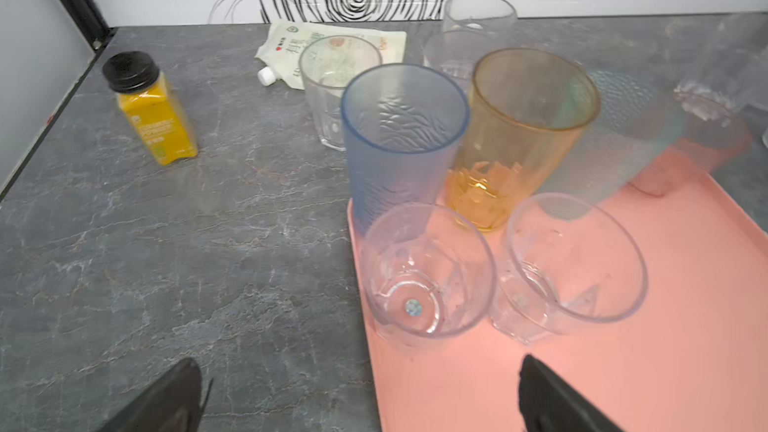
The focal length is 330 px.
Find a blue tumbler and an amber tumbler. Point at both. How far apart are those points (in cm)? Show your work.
Blue tumbler: pixel (405, 108), depth ≈ 25.7 cm
Amber tumbler: pixel (534, 94), depth ≈ 25.8 cm
Offset across the image ≈ 10.1 cm
Depth offset = 25.8 − 25.7 = 0.1 cm
Straight-line distance = √(offset across the image² + depth offset²) = √(10.1² + 0.1²) = 10.1 cm
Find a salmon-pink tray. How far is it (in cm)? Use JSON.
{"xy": [712, 374], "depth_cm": 25.3}
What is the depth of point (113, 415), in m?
0.239
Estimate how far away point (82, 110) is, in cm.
41.9
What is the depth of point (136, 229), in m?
0.325
